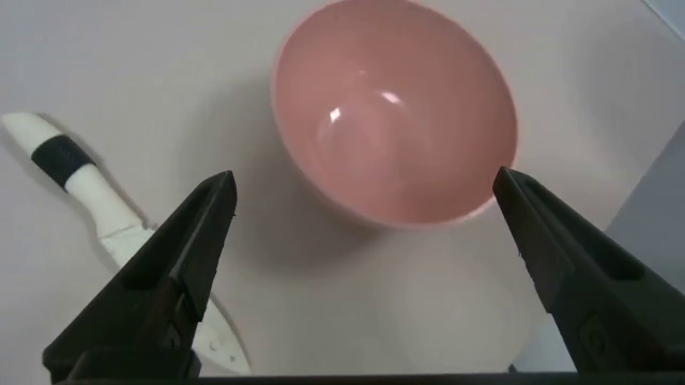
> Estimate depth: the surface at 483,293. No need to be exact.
26cm.
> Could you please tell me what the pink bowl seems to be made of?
It seems to be made of a smooth, glossy material such as plastic or ceramic.
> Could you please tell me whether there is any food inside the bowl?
No, it's empty.
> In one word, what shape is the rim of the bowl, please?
Round
